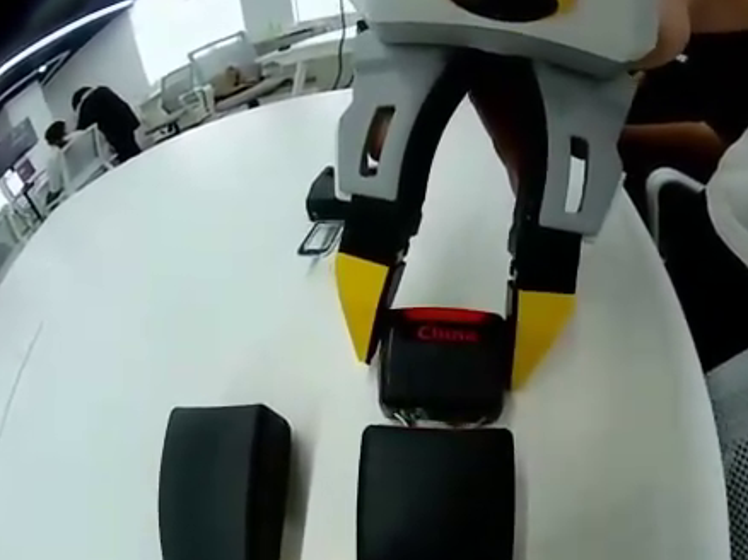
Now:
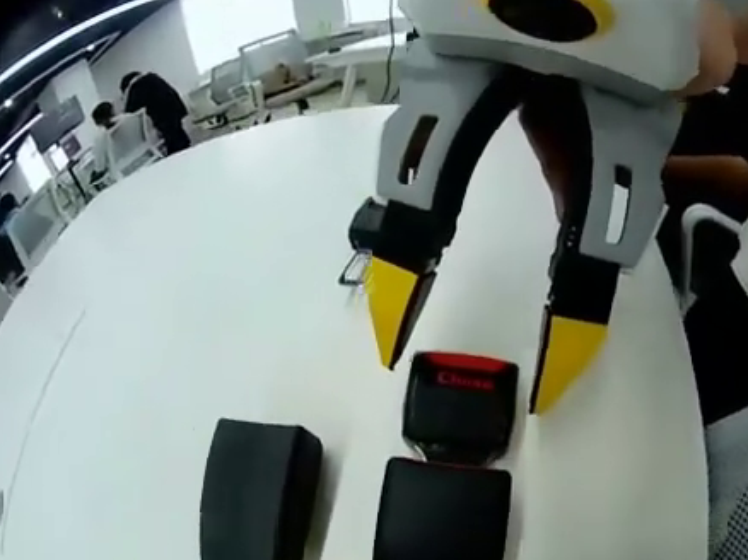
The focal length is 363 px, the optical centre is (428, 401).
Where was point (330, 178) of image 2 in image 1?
[284, 162]
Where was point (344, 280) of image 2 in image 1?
[303, 250]
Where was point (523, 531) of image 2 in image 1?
[526, 500]
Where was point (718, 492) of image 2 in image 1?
[726, 439]
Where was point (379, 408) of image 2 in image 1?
[351, 379]
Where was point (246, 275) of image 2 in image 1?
[202, 263]
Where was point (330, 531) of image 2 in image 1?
[308, 523]
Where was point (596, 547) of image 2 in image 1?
[609, 508]
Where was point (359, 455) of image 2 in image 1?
[332, 433]
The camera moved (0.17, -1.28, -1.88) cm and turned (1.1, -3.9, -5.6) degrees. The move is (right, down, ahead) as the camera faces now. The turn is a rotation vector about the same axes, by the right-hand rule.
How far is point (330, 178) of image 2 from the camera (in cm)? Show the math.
In image 1: (284, 162)
Lens distortion: too large to triangulate
Depth by eye: about 30.7 cm
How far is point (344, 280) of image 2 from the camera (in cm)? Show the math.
In image 1: (303, 250)
Lens distortion: too large to triangulate
Depth by eye: about 23.0 cm
